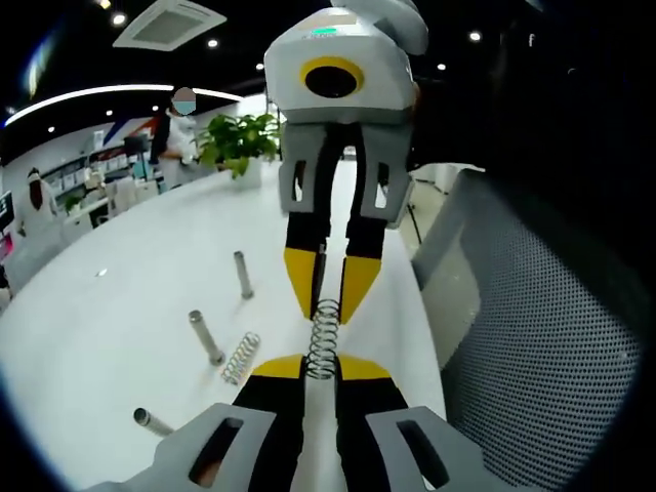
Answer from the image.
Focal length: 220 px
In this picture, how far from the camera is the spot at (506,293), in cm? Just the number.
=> 15
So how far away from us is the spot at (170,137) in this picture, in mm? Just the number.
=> 1076
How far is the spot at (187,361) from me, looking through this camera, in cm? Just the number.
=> 16
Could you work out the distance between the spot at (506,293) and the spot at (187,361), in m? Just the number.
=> 0.31
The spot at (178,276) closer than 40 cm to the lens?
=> Yes
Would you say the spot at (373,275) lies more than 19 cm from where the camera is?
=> No
